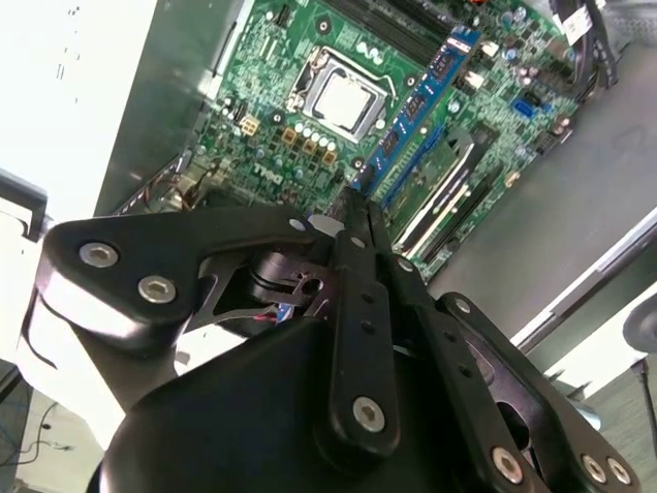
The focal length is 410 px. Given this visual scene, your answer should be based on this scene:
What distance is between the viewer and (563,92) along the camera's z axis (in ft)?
0.96

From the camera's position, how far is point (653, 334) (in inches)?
16.70

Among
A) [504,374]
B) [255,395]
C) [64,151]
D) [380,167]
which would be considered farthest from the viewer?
[64,151]

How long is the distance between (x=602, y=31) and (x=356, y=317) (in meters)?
0.25

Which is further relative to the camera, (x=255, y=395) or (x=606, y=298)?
(x=606, y=298)

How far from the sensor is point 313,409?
7.0 centimetres

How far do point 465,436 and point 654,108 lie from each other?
272 mm

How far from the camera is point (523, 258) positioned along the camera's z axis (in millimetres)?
291

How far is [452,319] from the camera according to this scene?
0.10m

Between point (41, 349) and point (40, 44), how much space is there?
154mm

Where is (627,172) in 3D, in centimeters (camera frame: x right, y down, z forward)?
(17.9, -4.4, 24.2)

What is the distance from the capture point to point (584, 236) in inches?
9.83

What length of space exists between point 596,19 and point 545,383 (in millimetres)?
220

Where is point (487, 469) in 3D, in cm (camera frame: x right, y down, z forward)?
(2.5, 3.5, 6.4)

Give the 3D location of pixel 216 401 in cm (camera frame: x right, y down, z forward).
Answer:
(-1.7, 2.4, 6.4)

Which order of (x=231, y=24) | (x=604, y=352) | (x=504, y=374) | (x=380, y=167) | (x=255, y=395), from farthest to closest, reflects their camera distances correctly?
(x=604, y=352)
(x=231, y=24)
(x=380, y=167)
(x=504, y=374)
(x=255, y=395)

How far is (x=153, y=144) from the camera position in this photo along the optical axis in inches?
10.07

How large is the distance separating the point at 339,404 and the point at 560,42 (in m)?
0.32

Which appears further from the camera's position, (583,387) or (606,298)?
(583,387)

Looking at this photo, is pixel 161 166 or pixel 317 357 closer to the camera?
pixel 317 357

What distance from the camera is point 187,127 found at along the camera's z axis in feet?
1.04

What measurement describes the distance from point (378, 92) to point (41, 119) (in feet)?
0.70

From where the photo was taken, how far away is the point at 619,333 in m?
0.43
